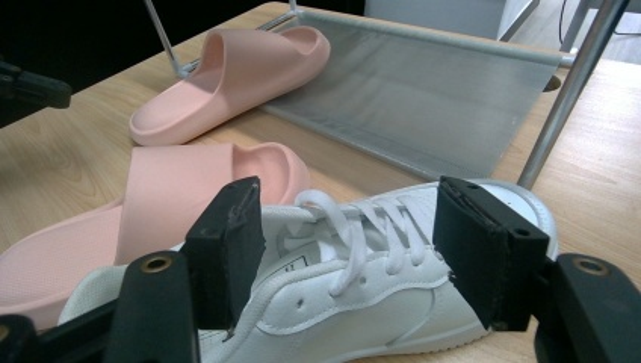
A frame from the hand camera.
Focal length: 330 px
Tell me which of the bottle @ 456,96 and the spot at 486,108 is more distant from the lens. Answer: not in frame
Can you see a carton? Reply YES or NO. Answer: NO
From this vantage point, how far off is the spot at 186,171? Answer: 23.9cm
